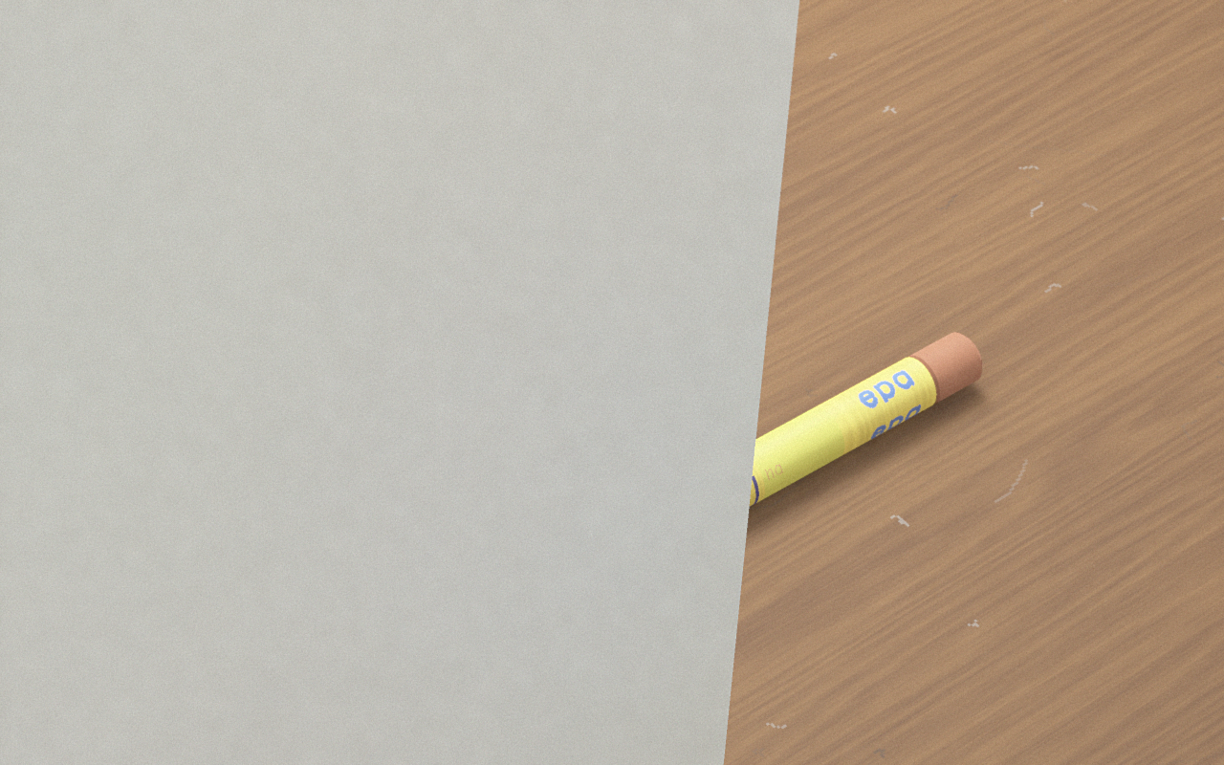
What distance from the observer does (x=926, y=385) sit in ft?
2.578

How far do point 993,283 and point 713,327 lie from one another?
321 mm

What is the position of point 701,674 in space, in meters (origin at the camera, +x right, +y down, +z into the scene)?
(0.013, 0.044, 0.566)

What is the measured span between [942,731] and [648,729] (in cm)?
18.3

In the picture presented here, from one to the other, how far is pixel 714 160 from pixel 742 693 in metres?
0.268

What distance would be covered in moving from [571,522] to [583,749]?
0.174ft

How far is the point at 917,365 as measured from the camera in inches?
30.99

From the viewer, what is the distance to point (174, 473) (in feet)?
1.369

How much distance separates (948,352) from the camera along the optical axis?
0.790 m

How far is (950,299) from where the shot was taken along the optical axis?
2.685 feet

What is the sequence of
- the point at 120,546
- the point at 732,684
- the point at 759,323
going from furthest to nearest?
the point at 732,684, the point at 759,323, the point at 120,546

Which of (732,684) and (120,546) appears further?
(732,684)

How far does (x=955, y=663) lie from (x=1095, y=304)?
110 mm

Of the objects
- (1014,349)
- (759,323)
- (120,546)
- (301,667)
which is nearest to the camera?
(120,546)

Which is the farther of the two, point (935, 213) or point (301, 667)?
point (935, 213)

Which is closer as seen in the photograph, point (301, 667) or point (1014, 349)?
point (301, 667)

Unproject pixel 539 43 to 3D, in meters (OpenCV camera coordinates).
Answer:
(-0.008, -0.039, 0.435)

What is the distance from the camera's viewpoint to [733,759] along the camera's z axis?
725 mm

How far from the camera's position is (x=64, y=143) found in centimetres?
37.0

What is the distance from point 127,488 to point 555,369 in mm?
82

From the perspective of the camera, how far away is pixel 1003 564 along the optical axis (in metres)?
0.764

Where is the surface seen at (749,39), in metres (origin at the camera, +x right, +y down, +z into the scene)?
(0.017, -0.043, 0.476)

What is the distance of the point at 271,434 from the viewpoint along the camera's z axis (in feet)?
1.410
